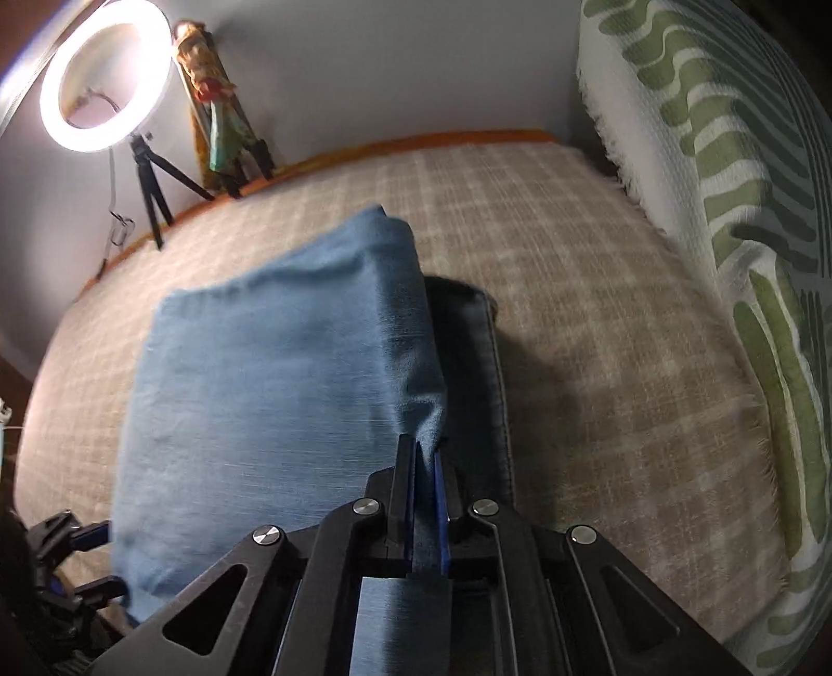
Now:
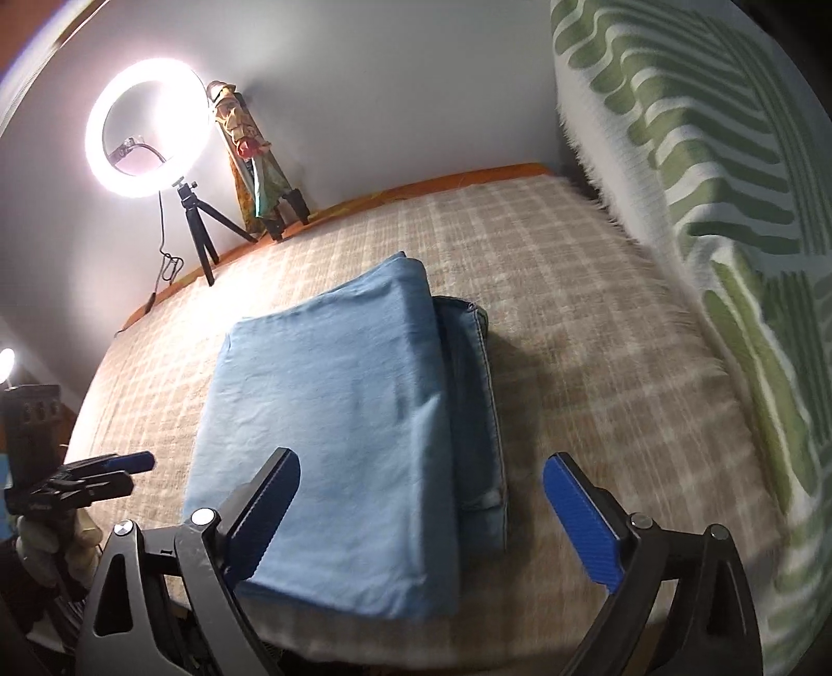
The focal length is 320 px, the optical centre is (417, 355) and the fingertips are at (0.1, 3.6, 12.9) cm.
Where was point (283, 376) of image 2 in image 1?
[211, 378]
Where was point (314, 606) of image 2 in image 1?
out of view
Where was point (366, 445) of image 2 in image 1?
[320, 478]
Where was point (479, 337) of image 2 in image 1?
[492, 344]
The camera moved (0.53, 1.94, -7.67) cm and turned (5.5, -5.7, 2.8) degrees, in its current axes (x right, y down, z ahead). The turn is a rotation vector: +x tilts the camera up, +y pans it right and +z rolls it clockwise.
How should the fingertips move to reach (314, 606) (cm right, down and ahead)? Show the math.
Match in image 1: out of view, so can't triangulate
Depth ≈ 14.5 cm
Right of the camera ≈ -6.3 cm
Down from the camera ≈ 15.6 cm
From the fingertips = (right, down, depth) - fingertips = (-6.3, 15.6, 14.5) - (0.1, 3.6, 12.9) = (-6.4, 12.0, 1.6) cm
Between the fingers? no
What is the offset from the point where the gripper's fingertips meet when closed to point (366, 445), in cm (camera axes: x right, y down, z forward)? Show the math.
Match in image 1: (320, 478)
Lens distortion: too large to triangulate
Depth ≈ 19.0 cm
Right of the camera ≈ -3.1 cm
Down from the camera ≈ 5.6 cm
From the fingertips = (right, down, depth) - fingertips = (-3.1, 5.6, 19.0) - (0.1, 3.6, 12.9) = (-3.2, 2.0, 6.1) cm
Between the fingers? no
